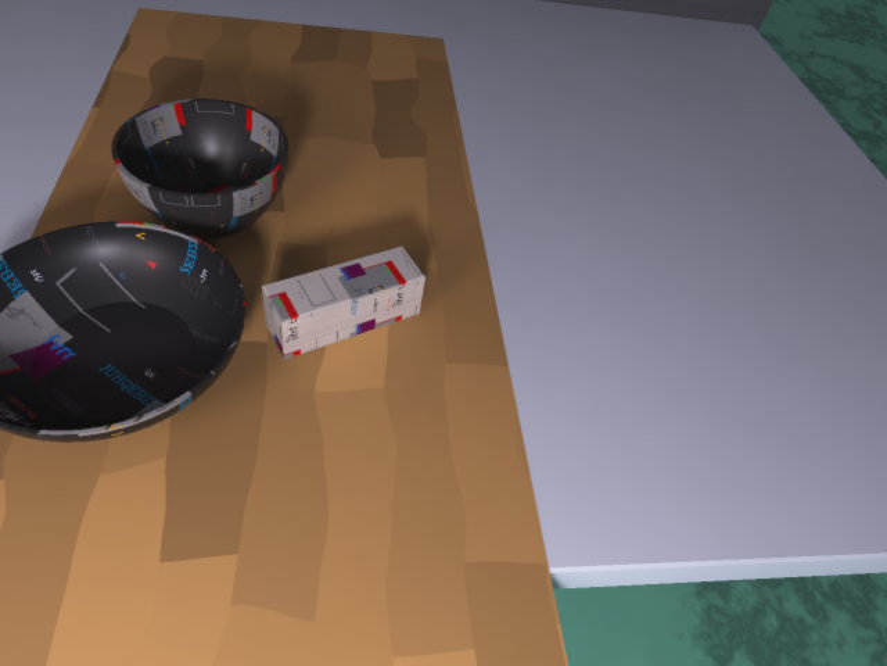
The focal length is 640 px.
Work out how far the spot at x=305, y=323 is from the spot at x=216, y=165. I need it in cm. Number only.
18

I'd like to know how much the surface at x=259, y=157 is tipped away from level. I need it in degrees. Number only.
65

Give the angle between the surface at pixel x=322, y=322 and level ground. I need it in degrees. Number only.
90

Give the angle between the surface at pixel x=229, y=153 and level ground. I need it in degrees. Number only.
61

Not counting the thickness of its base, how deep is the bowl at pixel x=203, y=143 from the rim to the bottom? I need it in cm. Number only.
5

